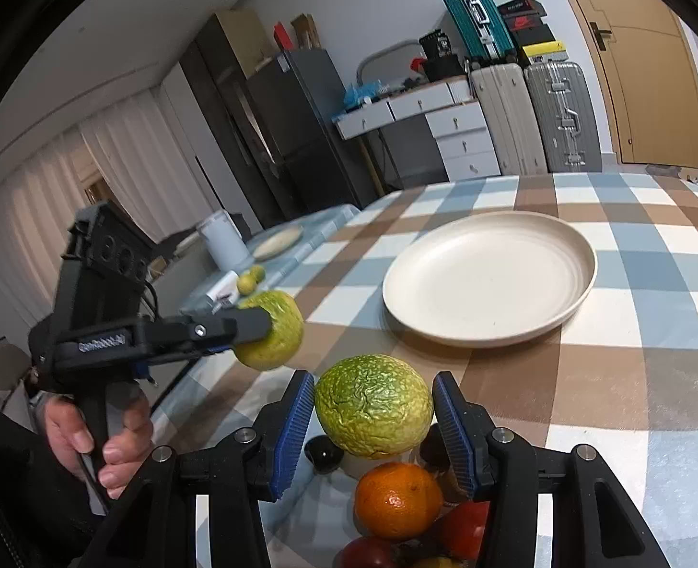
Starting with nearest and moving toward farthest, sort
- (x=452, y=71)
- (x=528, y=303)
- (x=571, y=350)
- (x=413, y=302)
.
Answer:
(x=571, y=350)
(x=528, y=303)
(x=413, y=302)
(x=452, y=71)

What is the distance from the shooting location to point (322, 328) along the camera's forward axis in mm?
320

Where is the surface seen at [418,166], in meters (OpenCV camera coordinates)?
(0.600, -1.049, 2.423)

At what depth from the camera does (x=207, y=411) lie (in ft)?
0.927

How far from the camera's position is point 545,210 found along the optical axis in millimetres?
325

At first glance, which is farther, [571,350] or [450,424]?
[571,350]

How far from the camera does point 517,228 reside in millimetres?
290

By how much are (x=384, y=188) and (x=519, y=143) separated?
126.5 cm

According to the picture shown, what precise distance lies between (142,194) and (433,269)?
365.8 centimetres

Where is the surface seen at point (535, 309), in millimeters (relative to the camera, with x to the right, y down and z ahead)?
(149, 19, 202)

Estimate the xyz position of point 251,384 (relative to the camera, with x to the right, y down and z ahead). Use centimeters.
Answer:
(-10.5, 10.5, 29.0)

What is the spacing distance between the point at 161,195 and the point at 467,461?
3822mm

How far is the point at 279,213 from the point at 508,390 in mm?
3123

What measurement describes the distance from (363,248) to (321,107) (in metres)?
2.127

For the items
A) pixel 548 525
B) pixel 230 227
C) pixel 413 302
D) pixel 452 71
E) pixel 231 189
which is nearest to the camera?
pixel 548 525

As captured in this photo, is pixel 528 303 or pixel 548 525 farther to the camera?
pixel 528 303

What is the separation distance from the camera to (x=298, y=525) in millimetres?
140

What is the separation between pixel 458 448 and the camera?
2.93 inches

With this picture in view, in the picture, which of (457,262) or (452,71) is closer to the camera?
(457,262)

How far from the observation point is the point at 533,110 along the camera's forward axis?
1406 mm

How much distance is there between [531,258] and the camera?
0.829ft

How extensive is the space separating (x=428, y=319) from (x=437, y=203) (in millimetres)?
317

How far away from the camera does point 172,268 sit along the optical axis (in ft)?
3.822
